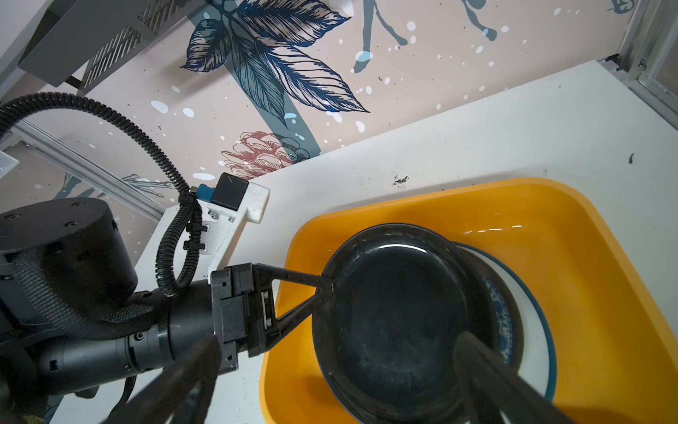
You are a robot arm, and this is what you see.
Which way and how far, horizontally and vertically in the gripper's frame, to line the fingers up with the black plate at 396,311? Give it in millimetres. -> 51 millimetres right and 80 millimetres down
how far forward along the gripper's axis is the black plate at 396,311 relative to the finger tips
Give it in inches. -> 3.4 inches
